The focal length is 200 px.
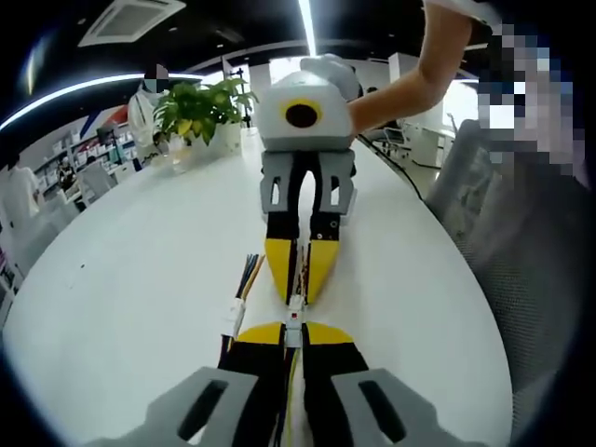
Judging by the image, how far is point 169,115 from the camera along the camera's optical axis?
1.560 feet

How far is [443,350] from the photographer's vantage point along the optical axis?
0.096 m

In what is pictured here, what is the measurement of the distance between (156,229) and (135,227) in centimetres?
7.8

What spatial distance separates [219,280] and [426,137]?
3.822m

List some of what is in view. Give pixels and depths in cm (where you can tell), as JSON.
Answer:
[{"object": "spare cable", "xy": [237, 298]}, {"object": "white table", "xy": [130, 279]}, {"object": "potted plant", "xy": [200, 107], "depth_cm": 48.7}]

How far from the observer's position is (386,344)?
0.114m

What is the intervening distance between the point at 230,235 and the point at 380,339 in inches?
8.09

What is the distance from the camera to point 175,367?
0.333ft

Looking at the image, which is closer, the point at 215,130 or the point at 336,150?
the point at 336,150

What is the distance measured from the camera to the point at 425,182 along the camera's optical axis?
2.223m

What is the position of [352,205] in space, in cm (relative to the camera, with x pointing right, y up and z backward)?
(4.6, 2.1, -15.4)

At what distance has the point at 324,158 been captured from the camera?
0.161 meters

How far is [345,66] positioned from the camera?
115 millimetres

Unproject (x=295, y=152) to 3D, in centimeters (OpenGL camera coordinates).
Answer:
(0.0, 7.1, -16.5)

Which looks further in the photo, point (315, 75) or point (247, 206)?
point (247, 206)

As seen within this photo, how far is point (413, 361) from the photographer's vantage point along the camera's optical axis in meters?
0.097

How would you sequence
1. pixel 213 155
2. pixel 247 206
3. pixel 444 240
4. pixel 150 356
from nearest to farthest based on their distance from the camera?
1. pixel 150 356
2. pixel 444 240
3. pixel 247 206
4. pixel 213 155

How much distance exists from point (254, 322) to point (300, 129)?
153mm
